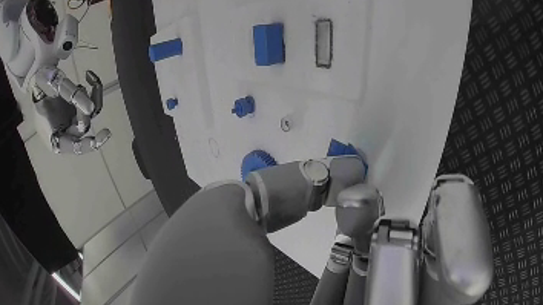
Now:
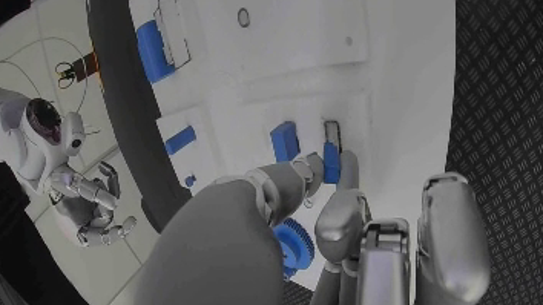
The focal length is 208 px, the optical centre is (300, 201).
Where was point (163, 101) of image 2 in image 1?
[159, 15]
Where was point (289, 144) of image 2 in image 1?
[271, 45]
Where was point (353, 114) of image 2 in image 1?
[349, 11]
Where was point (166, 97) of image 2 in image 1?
[163, 9]
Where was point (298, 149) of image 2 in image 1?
[283, 55]
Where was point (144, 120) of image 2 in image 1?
[142, 43]
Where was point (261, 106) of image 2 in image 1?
[250, 7]
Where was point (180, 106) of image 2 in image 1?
[174, 18]
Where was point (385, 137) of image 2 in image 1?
[386, 47]
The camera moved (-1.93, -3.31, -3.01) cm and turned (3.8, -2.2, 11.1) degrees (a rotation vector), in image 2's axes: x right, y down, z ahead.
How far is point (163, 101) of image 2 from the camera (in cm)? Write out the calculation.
In image 1: (159, 15)
Lens distortion: too large to triangulate
Depth by eye ≈ 26.1 cm
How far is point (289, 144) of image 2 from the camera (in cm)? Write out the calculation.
In image 1: (271, 45)
Lens distortion: too large to triangulate
Depth by eye ≈ 14.9 cm
